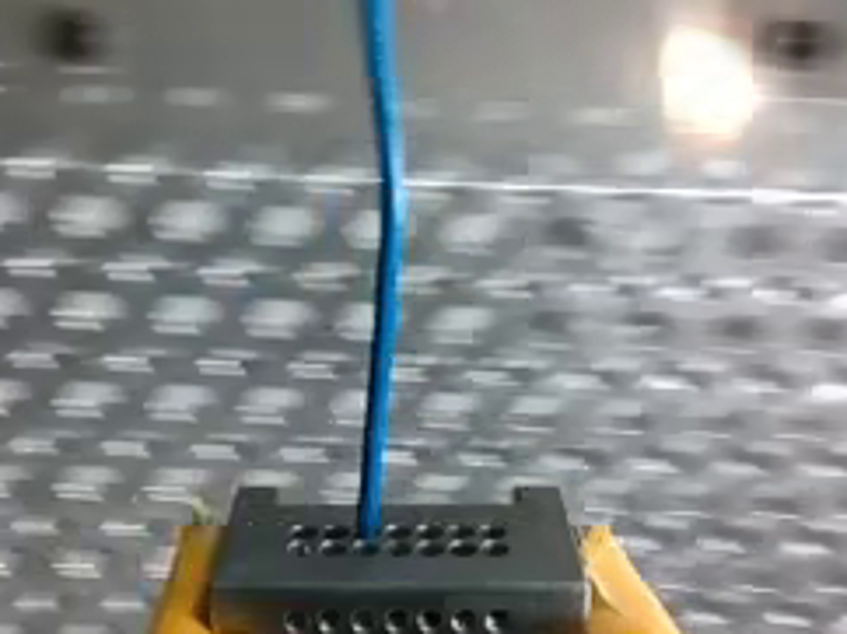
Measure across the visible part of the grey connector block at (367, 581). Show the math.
True span ≈ 4.0 cm
Edges: (211, 581), (586, 581)
Span in pixels = 586 − 211 = 375 px
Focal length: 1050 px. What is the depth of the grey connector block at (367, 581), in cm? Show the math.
Depth = focal length × true span / span in pixels = 1050 × 4.0 / 375 = 11.2 cm
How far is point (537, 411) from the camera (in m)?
0.235
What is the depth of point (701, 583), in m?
0.254
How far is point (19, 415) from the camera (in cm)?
23.0
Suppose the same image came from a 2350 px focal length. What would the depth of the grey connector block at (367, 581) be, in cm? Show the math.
Depth = focal length × true span / span in pixels = 2350 × 4.0 / 375 = 25.1 cm
